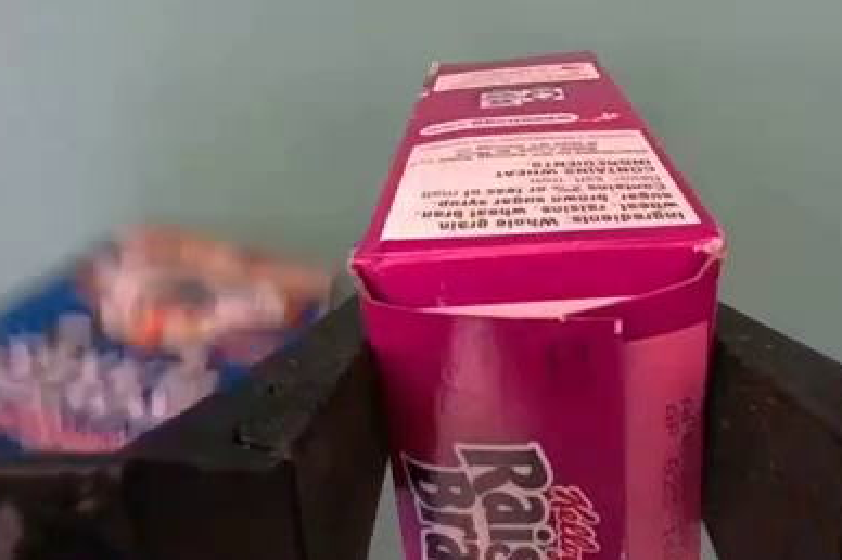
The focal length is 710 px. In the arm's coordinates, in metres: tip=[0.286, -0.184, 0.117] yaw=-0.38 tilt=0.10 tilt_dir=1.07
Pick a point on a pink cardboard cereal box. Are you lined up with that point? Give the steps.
Pink cardboard cereal box: pixel (539, 311)
Going straight down, the gripper lands at: (529, 310)
Gap right in the image ≈ -0.002 m
Gap up in the image ≈ 0.013 m
Image right, in the arm's axes = (cos(yaw), sin(yaw)) = (cos(-0.38), sin(-0.38)) = (0.929, -0.371)
Image up, in the arm's axes = (-sin(yaw), cos(yaw)) = (0.371, 0.929)
Move = gap right · image right + gap up · image up = -0.002 · (0.929, -0.371) + 0.013 · (0.371, 0.929) = (0.003, 0.013) m
Target = tip + move = (0.286, -0.184) + (0.003, 0.013) = (0.289, -0.171) m
Distance to move = √(0.003² + 0.013²) = 0.013 m
Lined up (within 0.02 m)? 0.013 < 0.02, so yes
